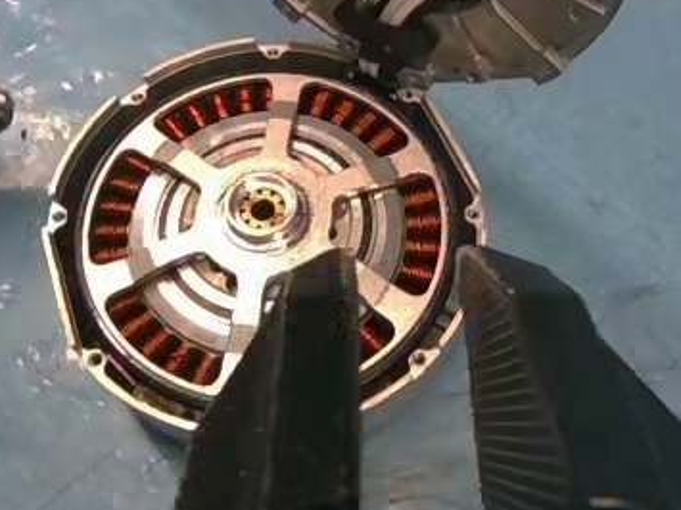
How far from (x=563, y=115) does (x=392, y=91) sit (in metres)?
0.066

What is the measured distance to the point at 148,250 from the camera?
163 millimetres

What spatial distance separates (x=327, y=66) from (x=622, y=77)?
97 mm

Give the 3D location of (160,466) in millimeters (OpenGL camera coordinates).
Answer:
(-41, -48, -178)

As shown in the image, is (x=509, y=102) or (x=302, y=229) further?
(x=509, y=102)

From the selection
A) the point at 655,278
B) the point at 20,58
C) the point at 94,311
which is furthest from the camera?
the point at 20,58

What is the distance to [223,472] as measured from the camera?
2.61 inches

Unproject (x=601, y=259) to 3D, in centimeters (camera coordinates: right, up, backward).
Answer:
(6.7, -0.1, -19.8)

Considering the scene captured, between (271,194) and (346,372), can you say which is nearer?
(346,372)

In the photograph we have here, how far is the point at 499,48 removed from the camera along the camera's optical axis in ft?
0.495

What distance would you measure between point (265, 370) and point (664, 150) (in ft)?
0.566

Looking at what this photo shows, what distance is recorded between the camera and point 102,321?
0.155m

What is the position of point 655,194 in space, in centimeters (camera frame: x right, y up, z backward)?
(8.5, 1.7, -20.6)

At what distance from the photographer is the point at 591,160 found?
0.690 feet

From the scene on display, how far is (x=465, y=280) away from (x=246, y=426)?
0.045 metres

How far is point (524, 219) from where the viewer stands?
202 mm

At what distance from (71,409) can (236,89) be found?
0.086m

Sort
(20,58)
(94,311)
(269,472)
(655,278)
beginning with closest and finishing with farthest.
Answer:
1. (269,472)
2. (94,311)
3. (655,278)
4. (20,58)

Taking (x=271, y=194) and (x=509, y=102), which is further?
(x=509, y=102)

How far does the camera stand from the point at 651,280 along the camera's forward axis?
0.643ft

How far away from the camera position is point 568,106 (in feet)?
0.716

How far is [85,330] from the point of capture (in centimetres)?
15.5
